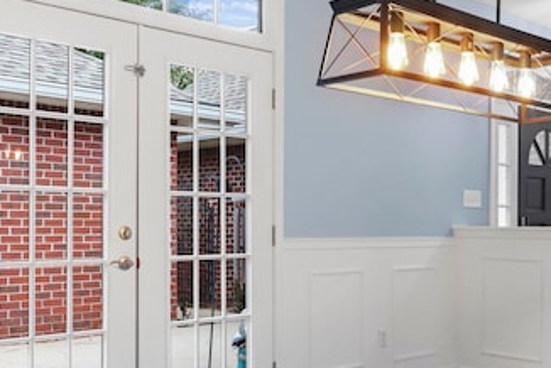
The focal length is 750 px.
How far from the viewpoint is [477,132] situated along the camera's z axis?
5378 mm

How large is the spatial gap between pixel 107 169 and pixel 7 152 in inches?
16.8

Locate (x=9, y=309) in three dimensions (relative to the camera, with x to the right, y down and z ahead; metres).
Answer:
(-1.09, 0.52, 3.26)

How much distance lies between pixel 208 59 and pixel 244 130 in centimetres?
41

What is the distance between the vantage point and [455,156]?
521 centimetres

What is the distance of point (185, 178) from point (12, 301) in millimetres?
982

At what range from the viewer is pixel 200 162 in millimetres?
3859

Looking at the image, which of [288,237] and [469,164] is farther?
[469,164]

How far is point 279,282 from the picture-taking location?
4.11m

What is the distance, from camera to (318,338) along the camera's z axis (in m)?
4.30

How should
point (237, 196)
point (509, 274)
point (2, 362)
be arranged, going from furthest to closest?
point (509, 274) → point (237, 196) → point (2, 362)

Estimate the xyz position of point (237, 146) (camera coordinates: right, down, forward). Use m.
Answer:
(-0.19, -0.20, 4.01)

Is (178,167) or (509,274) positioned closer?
(178,167)

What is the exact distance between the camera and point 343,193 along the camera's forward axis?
4468 millimetres

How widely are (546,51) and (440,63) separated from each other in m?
0.58

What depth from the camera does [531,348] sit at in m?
4.62

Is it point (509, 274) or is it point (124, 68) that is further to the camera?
point (509, 274)

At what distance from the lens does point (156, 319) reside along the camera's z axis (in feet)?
12.0

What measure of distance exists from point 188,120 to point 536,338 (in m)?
2.57

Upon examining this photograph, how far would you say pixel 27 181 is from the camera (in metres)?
3.32

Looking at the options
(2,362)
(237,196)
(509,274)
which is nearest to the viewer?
(2,362)

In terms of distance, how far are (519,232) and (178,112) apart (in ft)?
7.76

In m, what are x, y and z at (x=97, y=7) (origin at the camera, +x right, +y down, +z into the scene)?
(-0.79, -0.79, 3.51)
